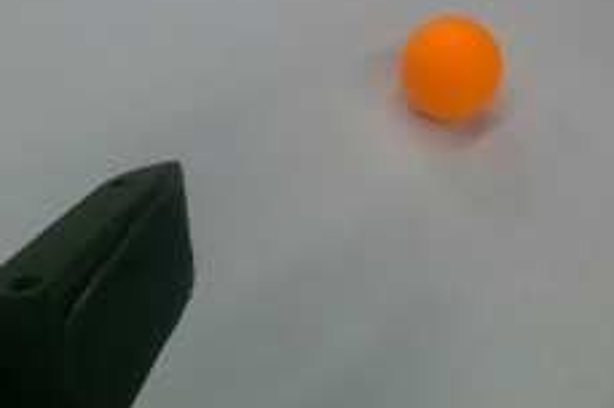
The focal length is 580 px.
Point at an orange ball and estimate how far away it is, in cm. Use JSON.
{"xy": [451, 55], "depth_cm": 21.2}
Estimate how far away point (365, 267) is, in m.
0.192
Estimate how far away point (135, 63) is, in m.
0.233
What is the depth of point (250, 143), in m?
0.216
